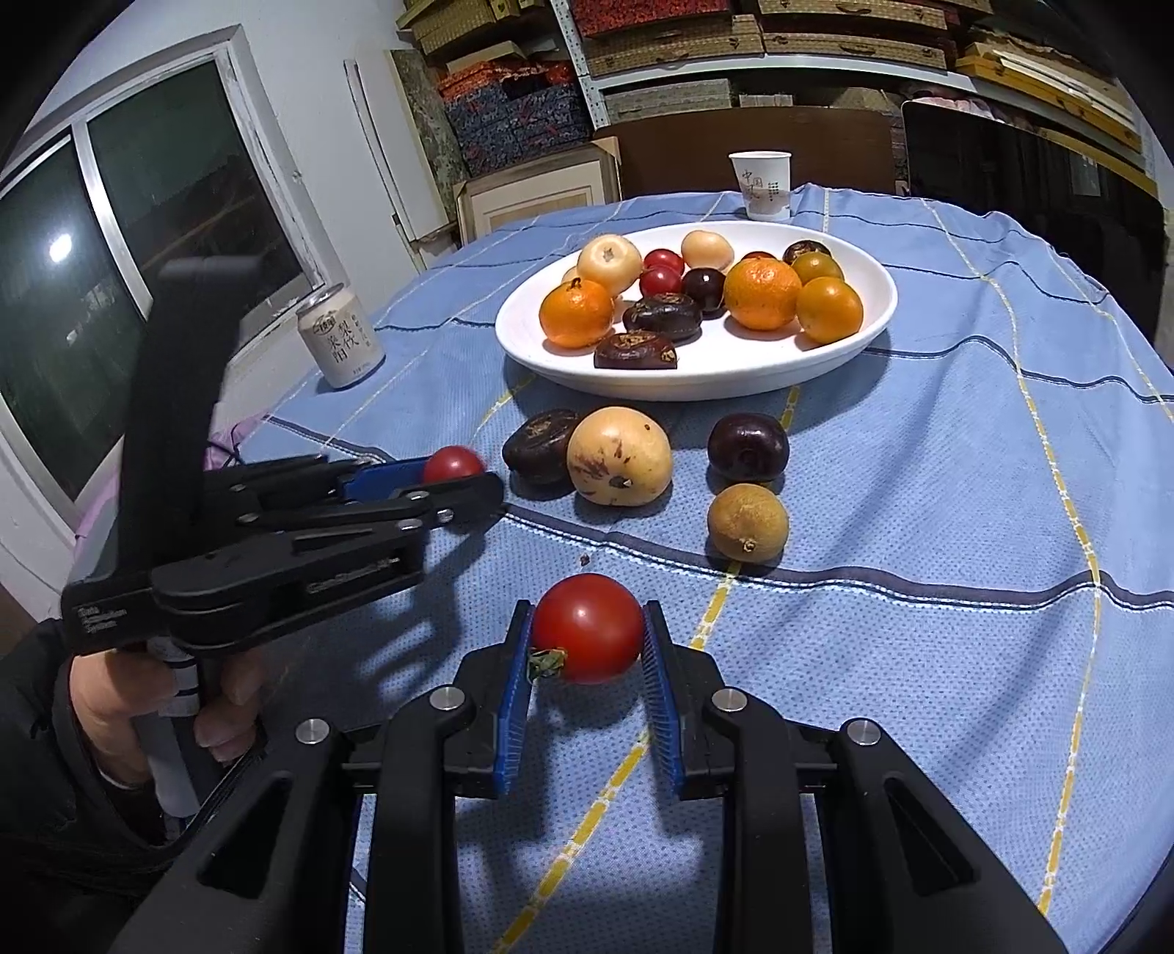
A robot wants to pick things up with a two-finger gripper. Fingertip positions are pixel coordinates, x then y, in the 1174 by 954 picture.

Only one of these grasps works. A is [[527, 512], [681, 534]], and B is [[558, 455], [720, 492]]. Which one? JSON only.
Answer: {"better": "B", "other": "slips"}

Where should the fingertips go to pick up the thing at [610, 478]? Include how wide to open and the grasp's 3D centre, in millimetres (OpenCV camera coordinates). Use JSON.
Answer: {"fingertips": [[554, 475], [709, 477]], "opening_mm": 67, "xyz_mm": [16, -10, 185]}

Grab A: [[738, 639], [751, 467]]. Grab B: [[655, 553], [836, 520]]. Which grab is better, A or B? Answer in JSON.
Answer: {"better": "B", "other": "blocked"}

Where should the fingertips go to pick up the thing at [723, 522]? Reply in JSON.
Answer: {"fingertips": [[678, 536], [817, 539]]}

